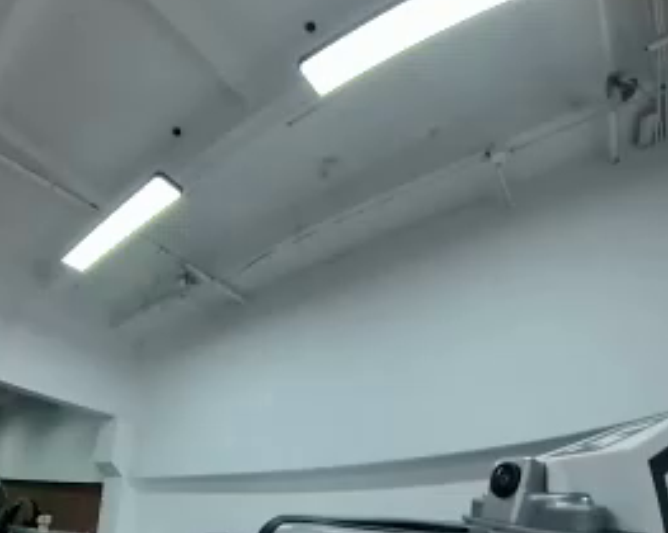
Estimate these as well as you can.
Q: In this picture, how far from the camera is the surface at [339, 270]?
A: Roughly 3.21m
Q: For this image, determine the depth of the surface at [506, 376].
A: Roughly 2.24m
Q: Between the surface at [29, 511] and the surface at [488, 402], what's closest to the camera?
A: The surface at [488, 402]
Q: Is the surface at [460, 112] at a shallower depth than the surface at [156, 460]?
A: Yep
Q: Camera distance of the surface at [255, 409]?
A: Roughly 2.92m
